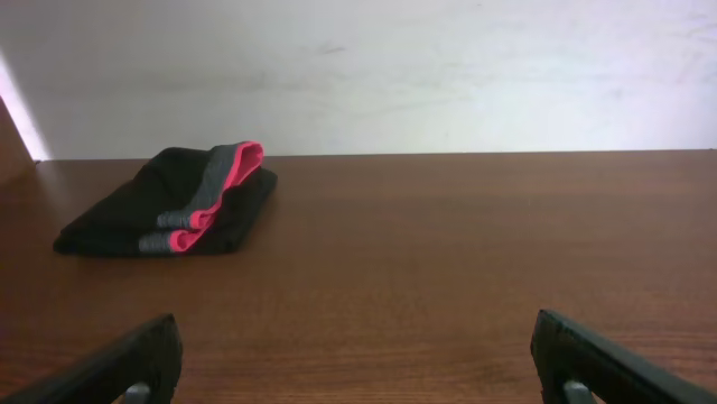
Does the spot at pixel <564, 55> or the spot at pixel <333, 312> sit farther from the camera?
The spot at pixel <564, 55>

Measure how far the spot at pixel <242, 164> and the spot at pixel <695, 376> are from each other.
0.470 m

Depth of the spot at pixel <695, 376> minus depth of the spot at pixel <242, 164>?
-0.190 m

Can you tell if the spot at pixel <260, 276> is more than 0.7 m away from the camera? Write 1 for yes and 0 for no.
0

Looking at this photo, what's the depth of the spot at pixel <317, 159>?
0.607 m

